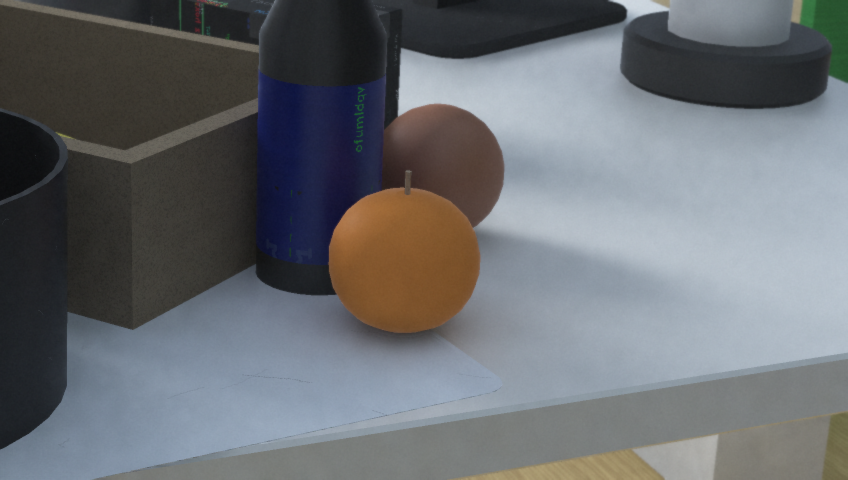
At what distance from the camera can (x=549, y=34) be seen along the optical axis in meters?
1.270

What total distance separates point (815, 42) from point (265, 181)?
511 mm

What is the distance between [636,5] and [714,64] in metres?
0.299

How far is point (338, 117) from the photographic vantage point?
76.1 centimetres

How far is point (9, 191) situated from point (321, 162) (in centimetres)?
13.7

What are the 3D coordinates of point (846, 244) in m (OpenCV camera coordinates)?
(0.217, 0.002, 0.889)

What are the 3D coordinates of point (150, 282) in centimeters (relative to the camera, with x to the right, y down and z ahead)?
(-11.8, 1.8, 74.8)

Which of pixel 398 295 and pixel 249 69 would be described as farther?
pixel 249 69

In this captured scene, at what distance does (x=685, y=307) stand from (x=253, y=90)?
0.260m

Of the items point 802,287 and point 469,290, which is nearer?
point 469,290

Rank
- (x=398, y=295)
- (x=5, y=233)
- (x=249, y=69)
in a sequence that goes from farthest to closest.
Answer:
1. (x=249, y=69)
2. (x=398, y=295)
3. (x=5, y=233)

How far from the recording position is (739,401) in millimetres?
739

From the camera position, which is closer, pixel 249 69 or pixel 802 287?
pixel 802 287

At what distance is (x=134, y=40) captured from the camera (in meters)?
0.935

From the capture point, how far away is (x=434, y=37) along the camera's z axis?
1.224m

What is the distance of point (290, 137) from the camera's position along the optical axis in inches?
30.16

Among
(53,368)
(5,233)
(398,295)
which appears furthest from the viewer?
(398,295)

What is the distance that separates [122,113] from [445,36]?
1.107ft

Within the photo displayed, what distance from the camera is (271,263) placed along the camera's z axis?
0.793 metres

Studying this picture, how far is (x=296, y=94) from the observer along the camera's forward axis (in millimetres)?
758

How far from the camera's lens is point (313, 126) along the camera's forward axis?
0.761 meters

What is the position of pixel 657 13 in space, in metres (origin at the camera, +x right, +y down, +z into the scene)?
(0.164, -0.159, 1.216)

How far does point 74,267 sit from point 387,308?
0.138 m
